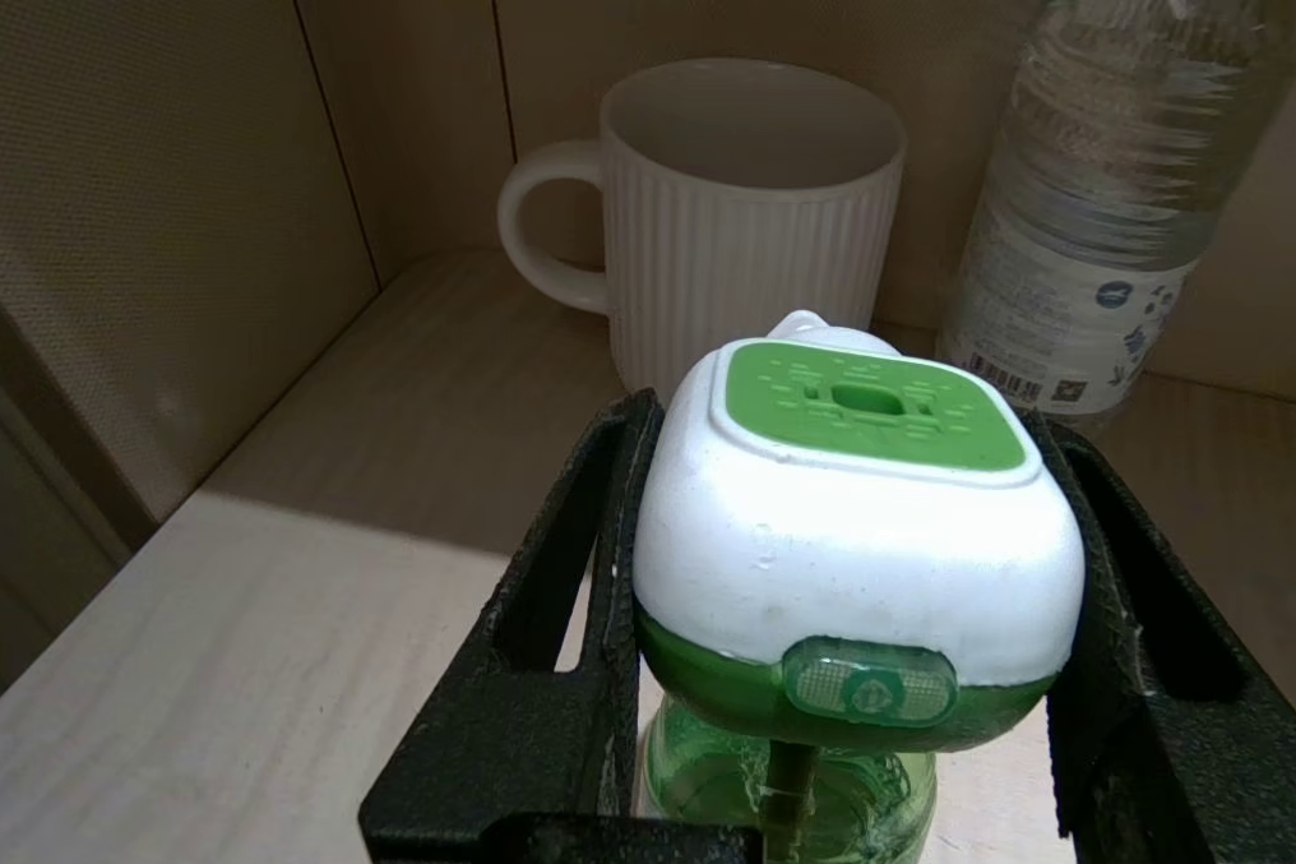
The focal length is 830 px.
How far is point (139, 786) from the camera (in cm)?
19.8
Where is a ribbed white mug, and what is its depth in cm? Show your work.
Pixel: (743, 161)
Edge pixels: (531, 283), (905, 142)
Apparent span = √((905 - 531)² + (283 - 142)²) = 400 px
True span ≈ 14.1 cm
Distance = focal length · true span / apparent span = 830 · 14.1 / 400 = 29.3 cm
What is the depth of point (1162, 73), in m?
0.216
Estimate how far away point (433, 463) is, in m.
0.279
